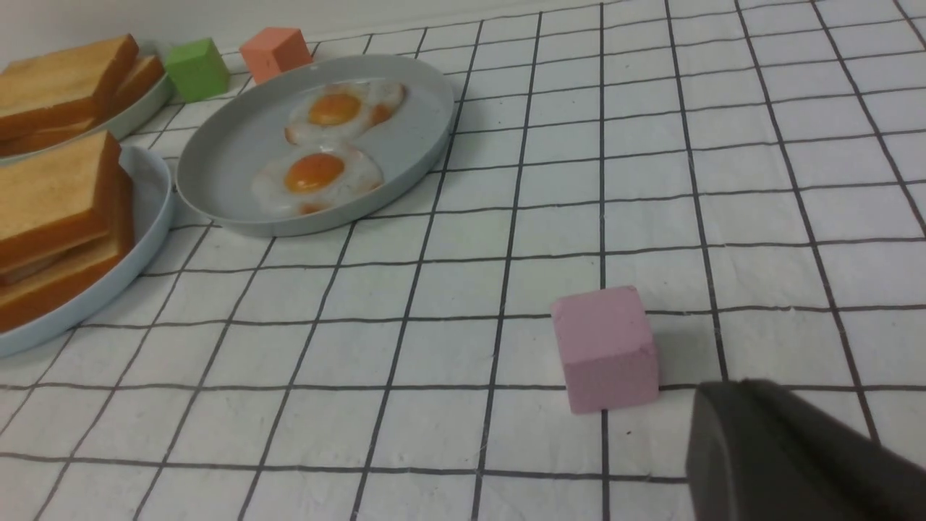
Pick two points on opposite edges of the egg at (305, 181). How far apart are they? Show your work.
True size ≈ 7.3 cm
Edges: (257, 202), (366, 155)
Size in pixels = √((366 − 257)² + (202 − 155)²) = 119 px
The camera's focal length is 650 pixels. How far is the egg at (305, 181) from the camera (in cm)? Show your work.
Distance from the camera = focal length × true size / size in pixels = 650 × 7.3 / 119 = 39.9 cm
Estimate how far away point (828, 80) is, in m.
0.39
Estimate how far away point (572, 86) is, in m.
0.44
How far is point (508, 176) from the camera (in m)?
0.39
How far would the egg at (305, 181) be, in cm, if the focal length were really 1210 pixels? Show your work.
Distance from the camera = focal length × true size / size in pixels = 1210 × 7.3 / 119 = 74.2 cm
